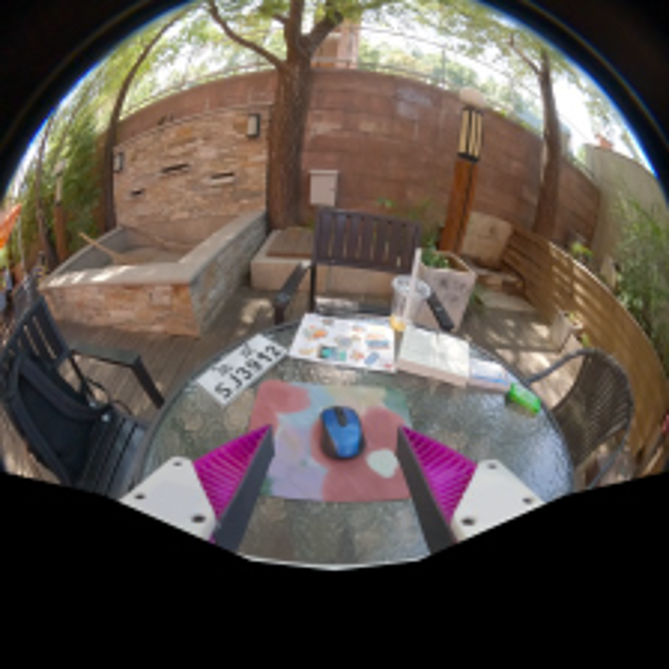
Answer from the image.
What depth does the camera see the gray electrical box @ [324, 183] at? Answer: I'd estimate 270.9 cm.
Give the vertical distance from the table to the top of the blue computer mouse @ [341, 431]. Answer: It reaches 3.4 cm.
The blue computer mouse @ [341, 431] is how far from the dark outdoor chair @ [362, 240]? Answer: Around 97.2 cm, point to point.
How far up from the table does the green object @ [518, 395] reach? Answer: I'd say 1.8 cm.
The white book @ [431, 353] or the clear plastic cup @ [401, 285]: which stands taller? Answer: The clear plastic cup is taller.
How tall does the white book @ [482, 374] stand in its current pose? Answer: It's 1.7 cm tall.
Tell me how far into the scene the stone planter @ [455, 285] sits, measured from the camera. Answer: I'd say 164.8 cm.
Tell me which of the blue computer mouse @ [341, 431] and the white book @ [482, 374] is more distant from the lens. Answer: The white book is more distant.
